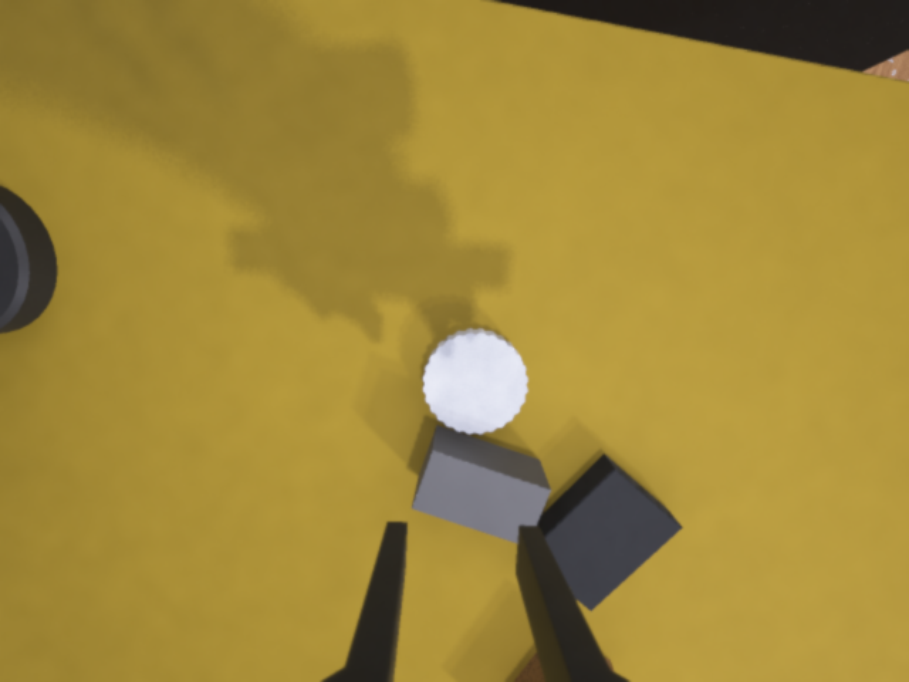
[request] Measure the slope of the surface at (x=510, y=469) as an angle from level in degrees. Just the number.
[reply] 89
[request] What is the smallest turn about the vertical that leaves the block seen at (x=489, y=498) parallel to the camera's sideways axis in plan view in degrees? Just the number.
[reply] 19
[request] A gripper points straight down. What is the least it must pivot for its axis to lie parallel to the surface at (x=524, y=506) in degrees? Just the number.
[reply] 90
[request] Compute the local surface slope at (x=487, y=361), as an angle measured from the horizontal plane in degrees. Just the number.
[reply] 0
